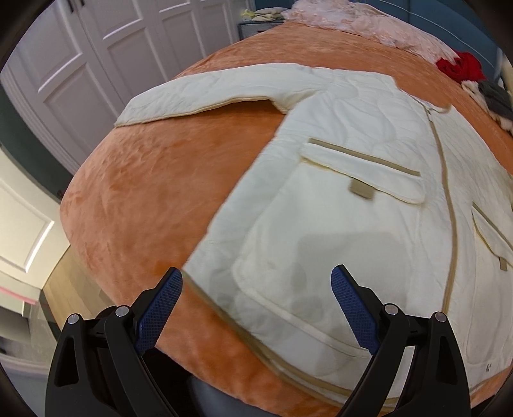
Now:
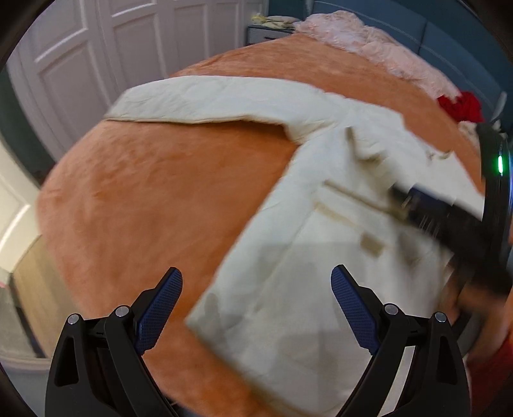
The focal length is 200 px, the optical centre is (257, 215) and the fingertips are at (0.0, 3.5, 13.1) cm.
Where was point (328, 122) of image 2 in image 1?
[312, 91]
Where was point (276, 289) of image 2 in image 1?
[262, 235]
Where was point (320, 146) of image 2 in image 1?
[305, 111]
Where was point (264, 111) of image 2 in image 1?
[252, 91]
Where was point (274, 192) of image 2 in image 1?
[261, 154]
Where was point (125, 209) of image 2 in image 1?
[135, 193]
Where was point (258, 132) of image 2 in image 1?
[251, 111]
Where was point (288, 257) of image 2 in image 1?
[273, 204]
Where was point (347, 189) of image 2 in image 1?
[334, 143]
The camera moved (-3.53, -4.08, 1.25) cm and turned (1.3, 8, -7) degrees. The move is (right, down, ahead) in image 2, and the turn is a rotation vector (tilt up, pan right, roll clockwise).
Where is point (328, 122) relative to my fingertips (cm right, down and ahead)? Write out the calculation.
Same point in image 1: (312, 91)
Lens distortion: too large to triangulate
Depth by eye ≈ 27.4 cm
Right of the camera ≈ 11.1 cm
Down from the camera ≈ -14.5 cm
Offset = (right, down, depth) − fingertips = (11.1, -14.5, 27.4) − (0.0, 3.5, 13.1) = (11.1, -18.0, 14.3) cm
Between the fingers? no
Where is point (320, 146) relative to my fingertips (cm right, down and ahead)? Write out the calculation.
Same point in image 1: (305, 111)
Lens distortion: too large to triangulate
Depth by eye ≈ 24.8 cm
Right of the camera ≈ 8.4 cm
Down from the camera ≈ -9.4 cm
Offset = (right, down, depth) − fingertips = (8.4, -9.4, 24.8) − (0.0, 3.5, 13.1) = (8.4, -12.9, 11.7) cm
Between the fingers? no
